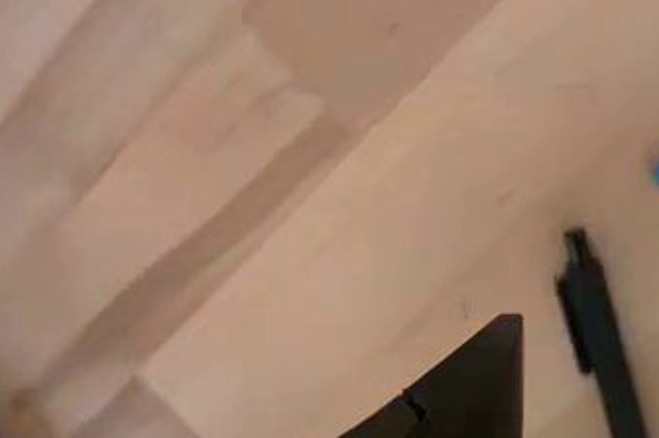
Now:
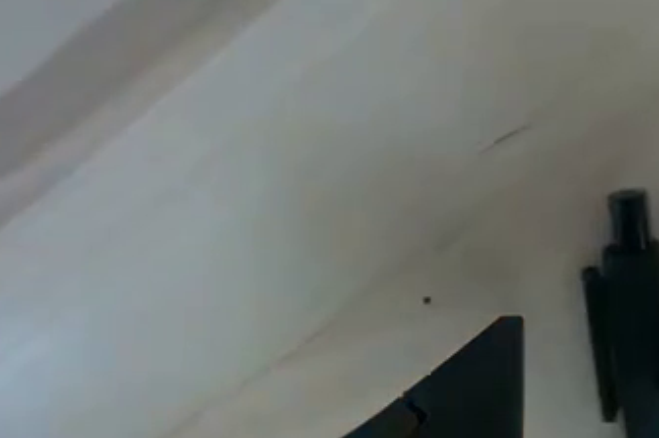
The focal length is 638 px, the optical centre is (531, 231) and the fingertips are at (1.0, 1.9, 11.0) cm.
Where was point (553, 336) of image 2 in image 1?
[542, 322]
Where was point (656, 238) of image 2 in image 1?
[596, 256]
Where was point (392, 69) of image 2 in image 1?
[432, 168]
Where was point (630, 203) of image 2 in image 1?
[577, 236]
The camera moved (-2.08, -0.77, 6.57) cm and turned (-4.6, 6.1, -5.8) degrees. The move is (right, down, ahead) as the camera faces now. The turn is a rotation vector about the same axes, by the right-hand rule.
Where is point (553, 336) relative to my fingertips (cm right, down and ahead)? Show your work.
Same point in image 1: (542, 322)
Lens distortion: small
Without the rotation = (542, 322) rotated by (4.6, -6.1, 5.8) degrees = (468, 268)
Disparity in x = 468 - 553 = -85 px
Pixels from centre = 468 - 531 = -63 px
Depth = (focal length * move right - pixels from centre * move ahead) / disparity = (638 * (-2.08) - (-63) * 6.57) / (-85) = (-1327.04 - (-413.91)) / (-85) = -913.13 / (-85) = 10.7 cm
Right of the camera = (x - centre x) * depth / focal length = (553 - 531) * 10.7 / 638 = 0.4 cm
Down from the camera = (y - centre y) * depth / focal length = (336 - 231) * 10.7 / 638 = 1.8 cm
From the fingertips = (right, down, depth) - fingertips = (0.4, 1.8, 10.7) - (1.0, 1.9, 11.0) = (-0.6, -0.1, -0.3) cm
Between the fingers? yes
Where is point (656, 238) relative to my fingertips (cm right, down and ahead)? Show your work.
Same point in image 1: (596, 256)
Lens distortion: small
Without the rotation = (596, 256) rotated by (4.6, -6.1, 5.8) degrees = (528, 208)
Disparity in x = 528 - 656 = -128 px
Pixels from centre = 528 - 531 = -3 px
Depth = (focal length * move right - pixels from centre * move ahead) / disparity = (638 * (-2.08) - (-3) * 6.57) / (-128) = (-1327.04 - (-19.71)) / (-128) = -1307.33 / (-128) = 10.2 cm
Right of the camera = (x - centre x) * depth / focal length = (656 - 531) * 10.2 / 638 = 2.0 cm
Down from the camera = (y - centre y) * depth / focal length = (238 - 231) * 10.2 / 638 = 0.1 cm
From the fingertips = (right, down, depth) - fingertips = (2.0, 0.1, 10.2) - (1.0, 1.9, 11.0) = (1.0, -1.8, -0.8) cm
Between the fingers? no
